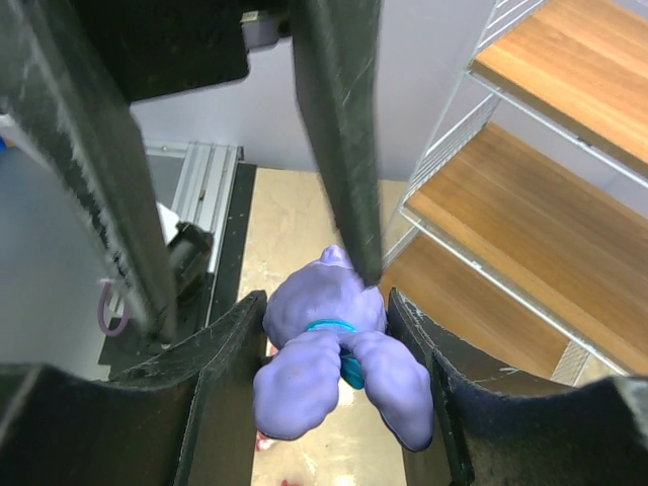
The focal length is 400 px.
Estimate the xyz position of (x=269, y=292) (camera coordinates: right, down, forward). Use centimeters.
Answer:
(-9.5, 6.6, 61.3)

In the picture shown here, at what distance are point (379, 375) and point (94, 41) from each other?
0.106 metres

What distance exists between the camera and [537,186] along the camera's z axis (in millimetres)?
450

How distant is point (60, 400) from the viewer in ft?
0.124

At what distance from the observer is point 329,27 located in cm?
7.5

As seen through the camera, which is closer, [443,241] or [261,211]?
[443,241]

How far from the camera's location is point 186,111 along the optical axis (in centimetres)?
67.5

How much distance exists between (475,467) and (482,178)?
16.71 inches

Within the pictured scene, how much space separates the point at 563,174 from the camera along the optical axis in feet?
1.527

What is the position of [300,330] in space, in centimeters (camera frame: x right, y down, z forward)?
(-0.8, 2.1, 10.5)

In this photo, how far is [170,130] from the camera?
0.710 m

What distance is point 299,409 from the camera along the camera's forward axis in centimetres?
7.1

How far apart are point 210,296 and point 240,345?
52.6cm

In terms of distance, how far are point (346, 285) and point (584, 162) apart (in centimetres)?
76.5

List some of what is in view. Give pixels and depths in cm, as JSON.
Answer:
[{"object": "bunny", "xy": [329, 354], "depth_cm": 8.2}]

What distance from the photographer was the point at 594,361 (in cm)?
61.6

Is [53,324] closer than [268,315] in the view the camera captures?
No

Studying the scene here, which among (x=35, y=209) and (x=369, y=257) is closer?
(x=369, y=257)
